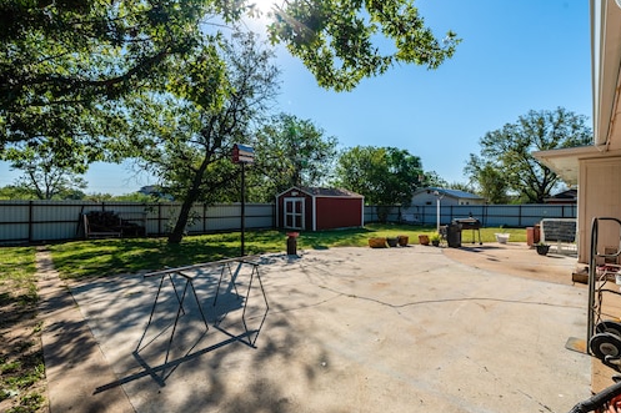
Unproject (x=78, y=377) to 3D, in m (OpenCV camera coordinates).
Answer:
(-2.19, 1.62, 2.87)

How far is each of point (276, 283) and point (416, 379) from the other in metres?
3.74

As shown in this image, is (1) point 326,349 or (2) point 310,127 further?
(2) point 310,127

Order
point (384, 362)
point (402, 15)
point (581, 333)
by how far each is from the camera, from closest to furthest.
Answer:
point (384, 362) < point (581, 333) < point (402, 15)

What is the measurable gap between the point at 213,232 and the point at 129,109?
8283 mm

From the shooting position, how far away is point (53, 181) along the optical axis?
92.4 ft

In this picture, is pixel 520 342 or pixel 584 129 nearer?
pixel 520 342

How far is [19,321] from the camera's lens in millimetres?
4236

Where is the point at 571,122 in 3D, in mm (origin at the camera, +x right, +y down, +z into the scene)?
(22190, -7076, 24960)

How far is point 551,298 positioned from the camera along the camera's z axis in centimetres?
494

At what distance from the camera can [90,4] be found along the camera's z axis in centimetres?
457

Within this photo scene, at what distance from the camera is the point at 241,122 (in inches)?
495

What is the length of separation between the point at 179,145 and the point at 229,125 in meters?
2.19

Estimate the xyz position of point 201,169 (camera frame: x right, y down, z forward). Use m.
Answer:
(-4.43, -1.52, 12.48)

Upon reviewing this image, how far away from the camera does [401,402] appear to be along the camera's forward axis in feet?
7.85

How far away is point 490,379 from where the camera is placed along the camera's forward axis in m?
2.67

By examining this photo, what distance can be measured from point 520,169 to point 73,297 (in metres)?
30.8

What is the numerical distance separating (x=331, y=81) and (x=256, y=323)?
15.6 feet

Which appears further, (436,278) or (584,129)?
(584,129)

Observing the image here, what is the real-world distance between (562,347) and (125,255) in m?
10.7

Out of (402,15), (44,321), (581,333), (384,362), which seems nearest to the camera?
(384,362)

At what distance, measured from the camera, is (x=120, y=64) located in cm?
789

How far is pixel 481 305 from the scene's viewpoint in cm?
466
